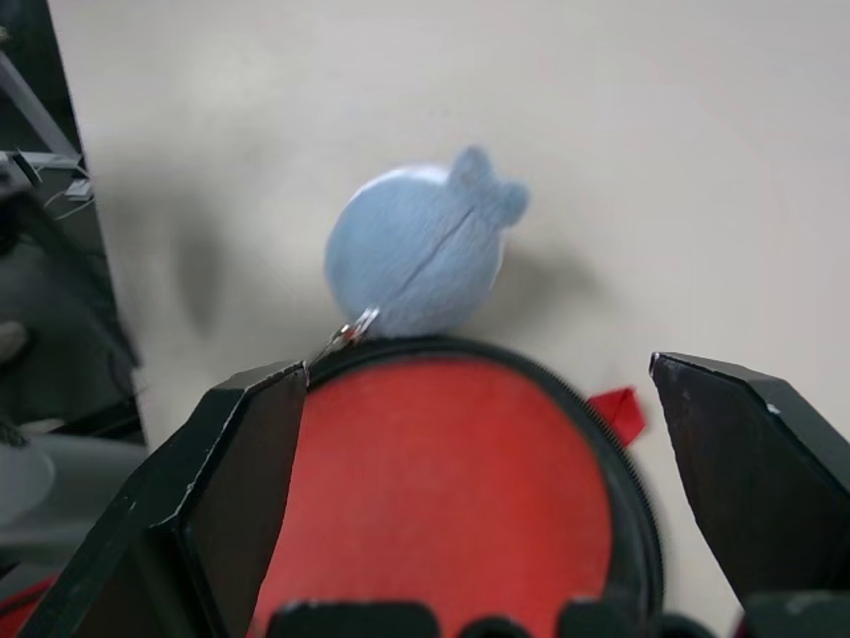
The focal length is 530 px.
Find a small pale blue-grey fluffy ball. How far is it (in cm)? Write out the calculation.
Position in the image: (415, 245)
Endpoints: (374, 334), (466, 148)
Size in the image = √((466 − 374)² + (334 − 148)²) = 208 px
Real size ≈ 8.6 cm
Distance from the camera = focal length × real size ÷ size in the image = 530 × 8.6 ÷ 208 = 21.9 cm
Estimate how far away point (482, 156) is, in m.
0.210
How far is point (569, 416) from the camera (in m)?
0.215
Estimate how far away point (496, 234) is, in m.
0.214
